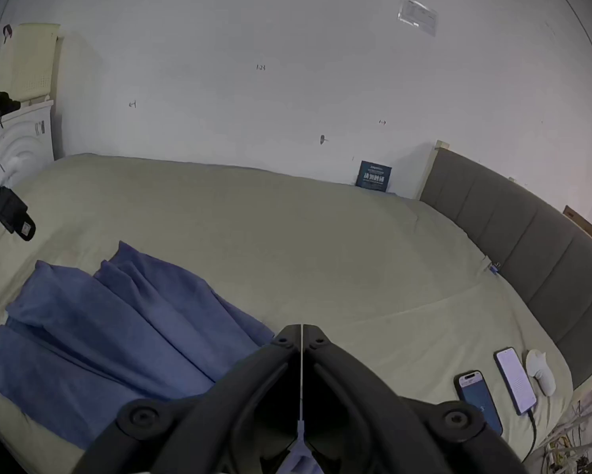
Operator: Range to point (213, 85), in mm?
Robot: 813 mm
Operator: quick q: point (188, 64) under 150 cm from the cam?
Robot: yes
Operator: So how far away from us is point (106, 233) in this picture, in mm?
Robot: 413 mm
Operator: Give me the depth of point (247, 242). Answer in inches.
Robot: 19.9 in
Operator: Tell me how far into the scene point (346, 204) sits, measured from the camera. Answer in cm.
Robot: 81.3 cm
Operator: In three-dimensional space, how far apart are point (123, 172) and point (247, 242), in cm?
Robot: 69.8 cm
